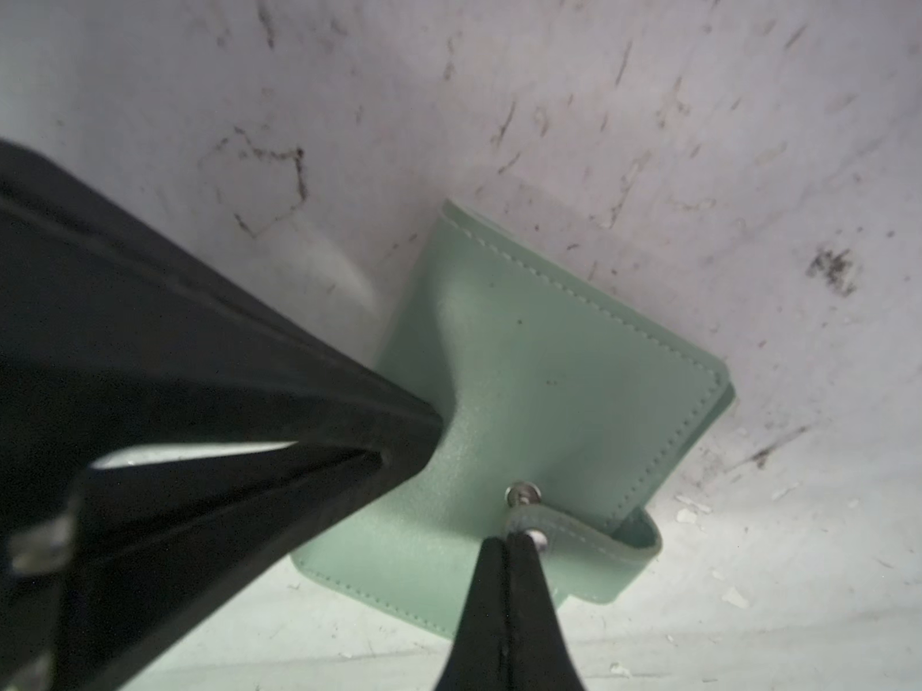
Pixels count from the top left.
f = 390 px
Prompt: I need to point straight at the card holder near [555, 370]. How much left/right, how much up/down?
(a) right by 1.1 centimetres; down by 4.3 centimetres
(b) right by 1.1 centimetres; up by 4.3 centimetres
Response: b

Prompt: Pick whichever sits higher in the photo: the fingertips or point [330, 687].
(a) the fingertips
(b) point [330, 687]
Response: a

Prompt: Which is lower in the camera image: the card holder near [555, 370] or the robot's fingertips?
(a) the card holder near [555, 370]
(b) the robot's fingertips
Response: b

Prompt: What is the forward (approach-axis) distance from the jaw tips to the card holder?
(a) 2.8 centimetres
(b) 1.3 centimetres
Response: b

